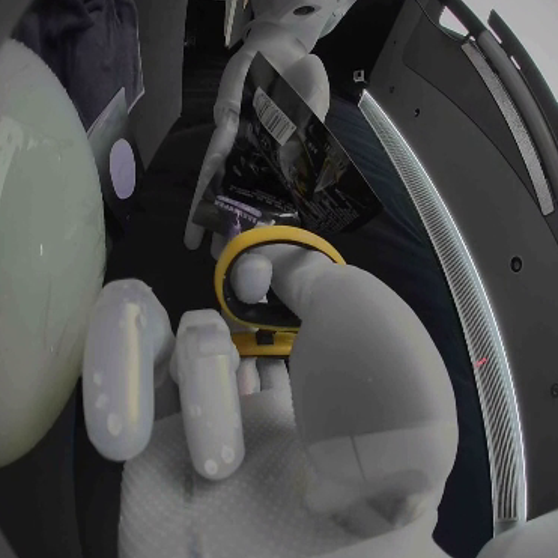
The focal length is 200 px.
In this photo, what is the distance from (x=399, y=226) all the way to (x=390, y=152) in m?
0.990

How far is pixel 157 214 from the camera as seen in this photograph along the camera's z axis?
70.5cm

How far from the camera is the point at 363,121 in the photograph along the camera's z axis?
6.830 feet

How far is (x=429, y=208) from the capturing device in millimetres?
1350

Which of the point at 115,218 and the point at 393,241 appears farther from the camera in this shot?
the point at 393,241

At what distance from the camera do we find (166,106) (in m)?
0.392

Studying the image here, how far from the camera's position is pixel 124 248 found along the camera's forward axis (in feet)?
1.973

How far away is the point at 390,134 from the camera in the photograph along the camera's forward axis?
177.6 cm

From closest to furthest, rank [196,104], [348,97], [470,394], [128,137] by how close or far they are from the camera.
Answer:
[128,137] < [470,394] < [196,104] < [348,97]

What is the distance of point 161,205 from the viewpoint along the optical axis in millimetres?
731

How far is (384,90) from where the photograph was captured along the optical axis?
6.007ft

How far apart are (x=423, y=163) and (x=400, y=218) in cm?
59.1

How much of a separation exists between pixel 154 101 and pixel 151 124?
40 mm

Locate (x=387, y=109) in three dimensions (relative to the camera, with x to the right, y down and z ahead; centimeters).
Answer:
(118.3, -155.8, 180.6)

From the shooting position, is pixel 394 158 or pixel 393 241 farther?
pixel 394 158

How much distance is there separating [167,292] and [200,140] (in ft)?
2.504

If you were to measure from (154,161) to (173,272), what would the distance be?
1.770 feet

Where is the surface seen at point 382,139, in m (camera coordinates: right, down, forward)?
(1.123, -1.261, 1.888)

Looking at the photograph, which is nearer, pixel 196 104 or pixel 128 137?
pixel 128 137

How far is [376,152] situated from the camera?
171.6cm

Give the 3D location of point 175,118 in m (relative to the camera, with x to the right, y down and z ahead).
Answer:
(-0.292, -0.358, 0.466)

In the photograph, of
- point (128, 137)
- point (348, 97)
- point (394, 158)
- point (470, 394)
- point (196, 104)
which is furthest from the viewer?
point (348, 97)

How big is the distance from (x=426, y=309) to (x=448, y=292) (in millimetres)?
394
